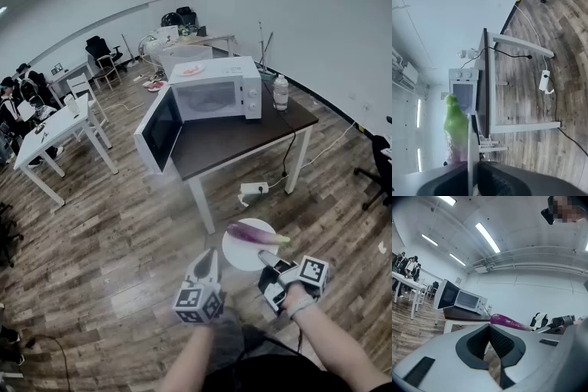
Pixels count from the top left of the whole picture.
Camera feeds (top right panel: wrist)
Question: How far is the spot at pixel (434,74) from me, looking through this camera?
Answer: 146.4 inches

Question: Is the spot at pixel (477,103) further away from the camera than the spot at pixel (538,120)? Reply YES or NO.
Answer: NO

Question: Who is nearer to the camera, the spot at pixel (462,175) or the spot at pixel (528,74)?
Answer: the spot at pixel (462,175)

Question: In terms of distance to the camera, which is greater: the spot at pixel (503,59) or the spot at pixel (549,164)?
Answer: the spot at pixel (503,59)

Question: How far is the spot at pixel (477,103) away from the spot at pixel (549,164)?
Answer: 40.4 inches

